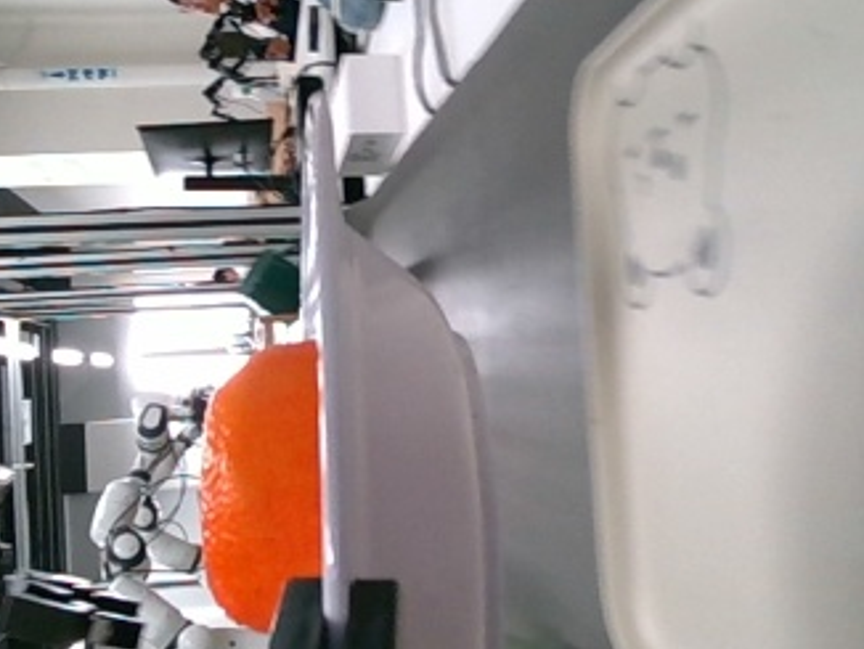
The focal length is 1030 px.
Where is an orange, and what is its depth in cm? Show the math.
Location: (261, 480)
Edges: (259, 353), (259, 629)
Apparent size = 629 − 353 = 276 px
Real size ≈ 5.5 cm
Distance = focal length × real size / apparent size = 1030 × 5.5 / 276 = 20.5 cm
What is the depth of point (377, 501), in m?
0.167
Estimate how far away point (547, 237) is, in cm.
57.6
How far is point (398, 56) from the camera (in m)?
1.154
